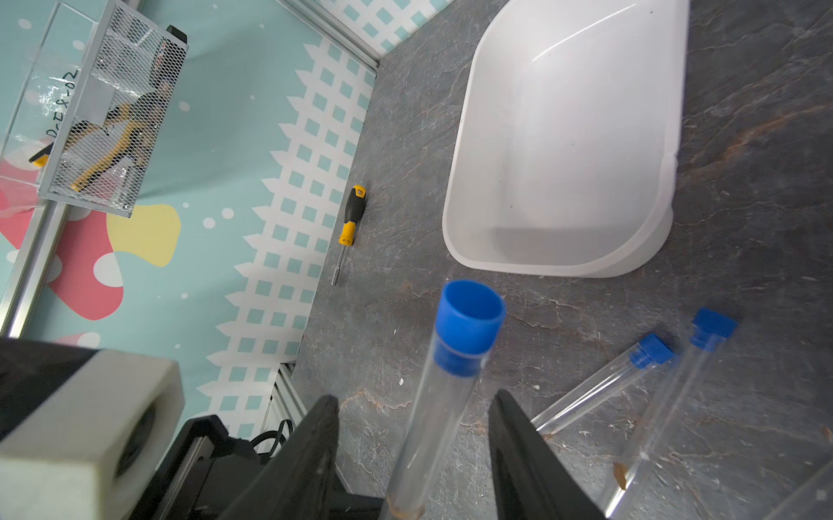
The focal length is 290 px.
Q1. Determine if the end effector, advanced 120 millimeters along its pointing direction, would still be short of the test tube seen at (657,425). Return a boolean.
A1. false

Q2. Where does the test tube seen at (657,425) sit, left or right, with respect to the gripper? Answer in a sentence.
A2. Measured against the claw, the test tube seen at (657,425) lies right.

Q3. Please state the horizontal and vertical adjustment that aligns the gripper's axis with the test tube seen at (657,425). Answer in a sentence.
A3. It's 151 millimeters to the right and 80 millimeters down in the gripper's frame.

